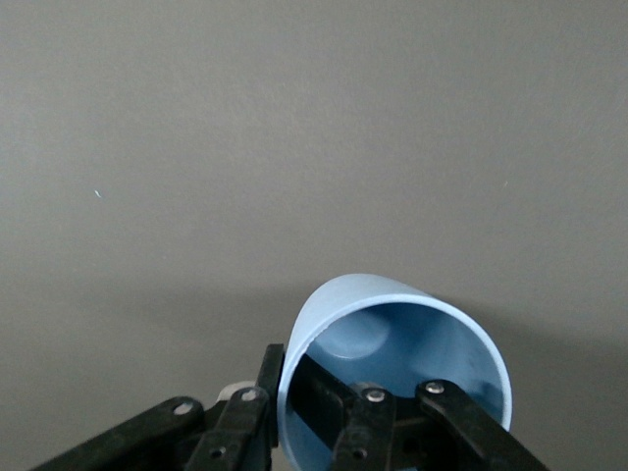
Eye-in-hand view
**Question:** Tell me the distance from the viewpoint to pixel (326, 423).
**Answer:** approximately 3.8 inches

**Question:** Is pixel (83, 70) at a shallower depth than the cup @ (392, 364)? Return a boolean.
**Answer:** false

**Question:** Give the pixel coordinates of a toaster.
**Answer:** not in frame

